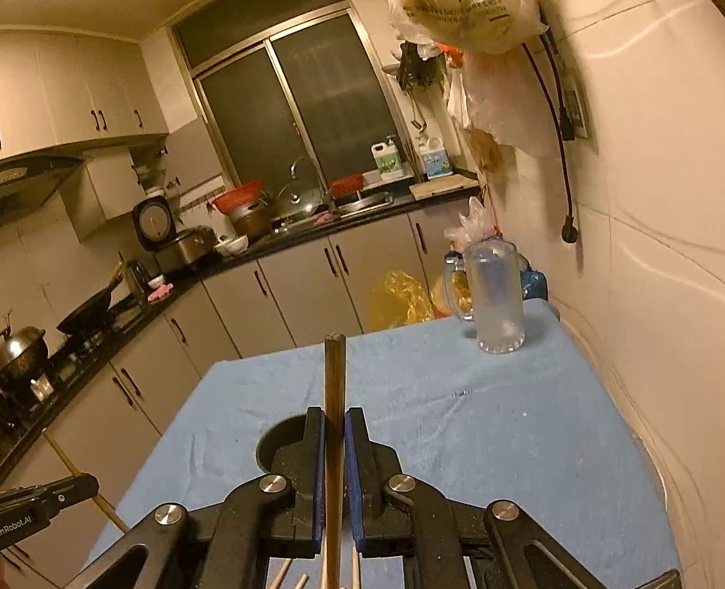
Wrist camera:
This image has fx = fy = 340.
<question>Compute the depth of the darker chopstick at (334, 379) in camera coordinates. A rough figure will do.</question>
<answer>0.12 m</answer>
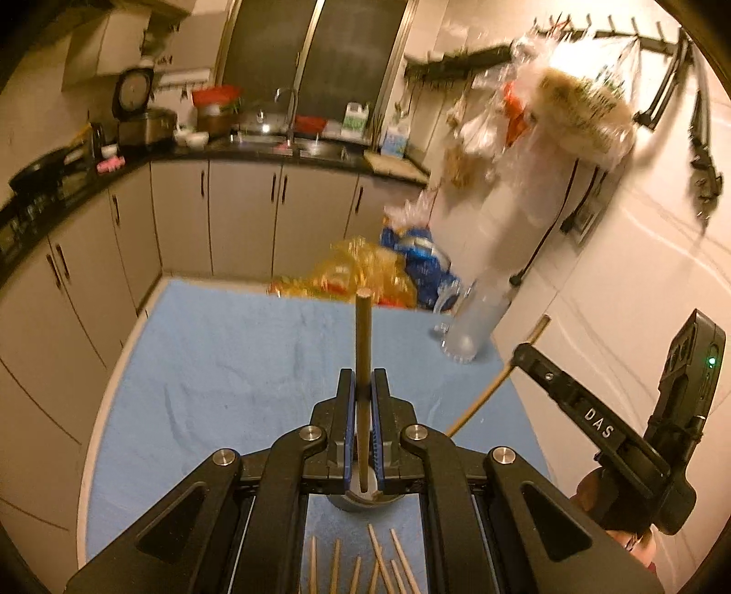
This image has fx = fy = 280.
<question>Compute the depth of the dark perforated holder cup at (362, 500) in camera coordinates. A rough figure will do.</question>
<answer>0.22 m</answer>
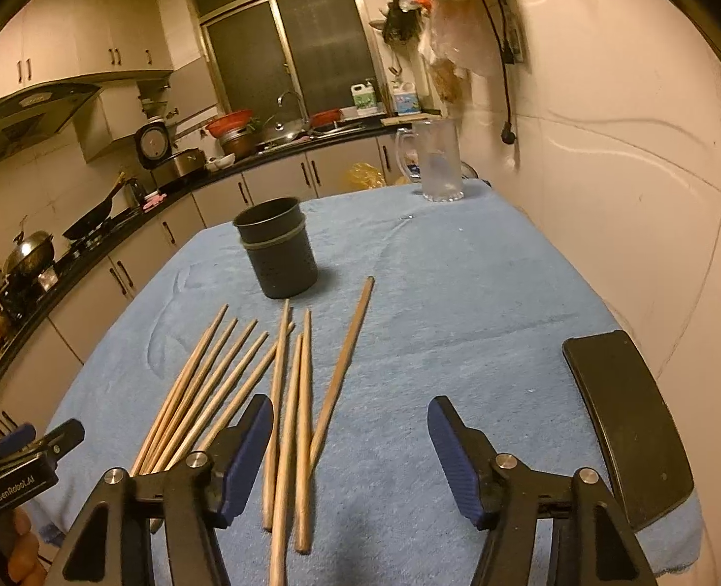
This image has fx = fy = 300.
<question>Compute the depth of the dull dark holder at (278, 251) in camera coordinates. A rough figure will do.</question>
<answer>0.32 m</answer>
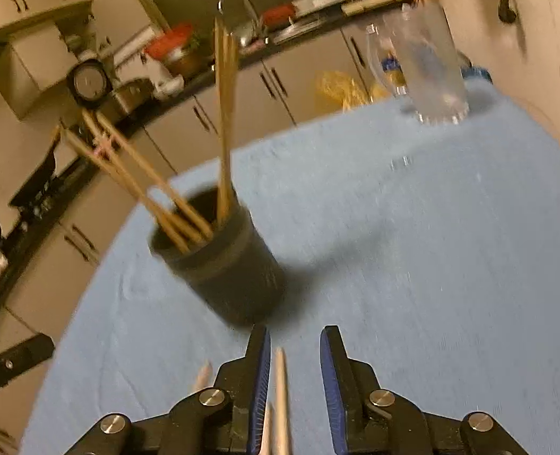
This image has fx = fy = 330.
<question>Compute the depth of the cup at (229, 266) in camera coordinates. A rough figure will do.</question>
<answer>0.23 m</answer>
